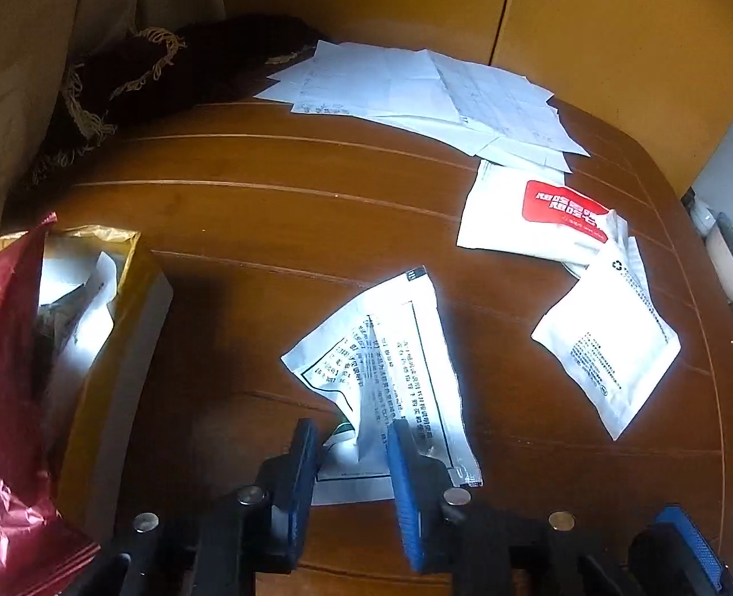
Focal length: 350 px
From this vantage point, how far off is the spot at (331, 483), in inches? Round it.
5in
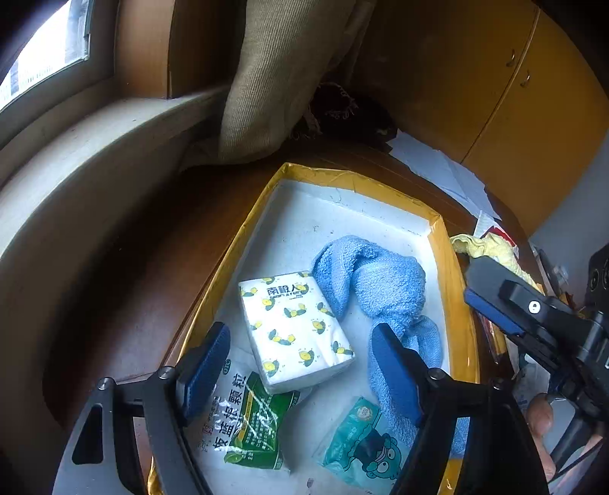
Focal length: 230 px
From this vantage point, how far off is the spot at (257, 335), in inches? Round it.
5in
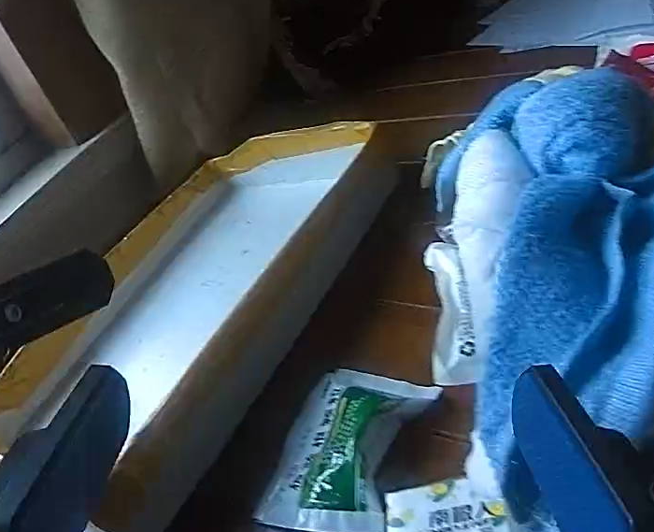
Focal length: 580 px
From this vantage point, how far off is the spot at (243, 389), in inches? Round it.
11in
